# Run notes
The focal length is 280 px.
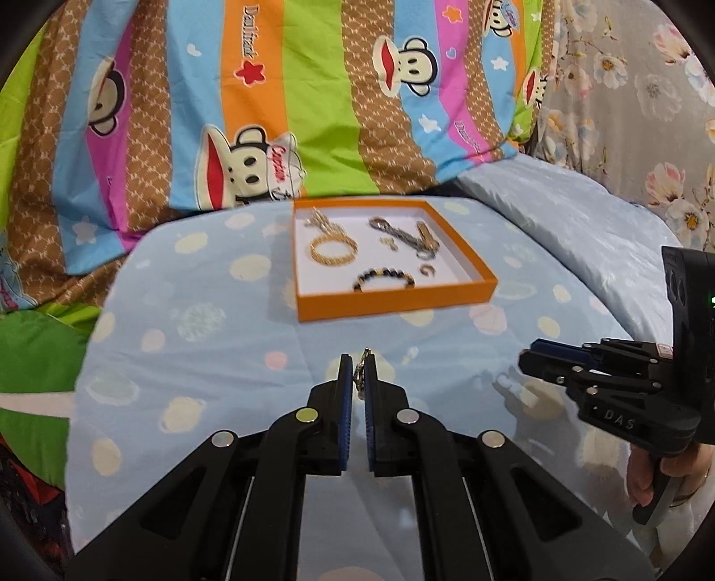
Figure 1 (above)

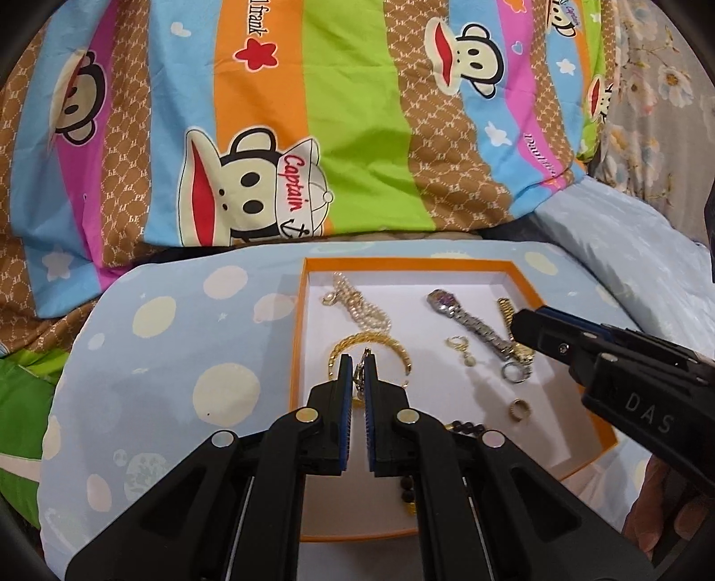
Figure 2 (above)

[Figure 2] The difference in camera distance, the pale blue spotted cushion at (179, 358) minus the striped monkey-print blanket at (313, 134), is -15.1 centimeters.
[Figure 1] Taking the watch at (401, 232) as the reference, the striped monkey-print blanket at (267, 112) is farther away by 6.7 centimeters.
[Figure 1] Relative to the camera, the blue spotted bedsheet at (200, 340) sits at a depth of 21.8 centimeters.
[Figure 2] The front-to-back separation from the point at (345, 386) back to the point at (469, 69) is 27.6 centimeters.
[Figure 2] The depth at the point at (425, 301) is 24.0 centimeters.
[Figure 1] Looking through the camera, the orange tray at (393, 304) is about 25.2 centimeters away.
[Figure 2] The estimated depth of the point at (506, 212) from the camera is 37.3 centimeters.
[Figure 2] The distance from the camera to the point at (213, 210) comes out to 31.2 centimeters.
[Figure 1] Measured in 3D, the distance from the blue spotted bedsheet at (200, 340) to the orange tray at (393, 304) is 18.2 centimeters.
